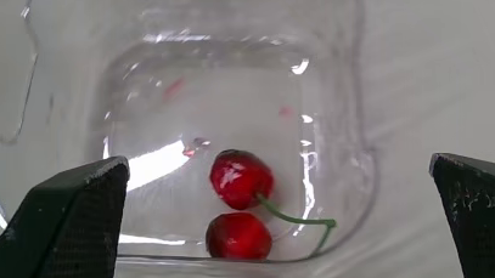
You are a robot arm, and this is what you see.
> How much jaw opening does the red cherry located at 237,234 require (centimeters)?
roughly 2.0 centimeters
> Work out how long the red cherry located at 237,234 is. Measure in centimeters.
2.9 centimeters or so.
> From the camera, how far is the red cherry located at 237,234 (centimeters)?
It's roughly 20.5 centimeters from the lens.
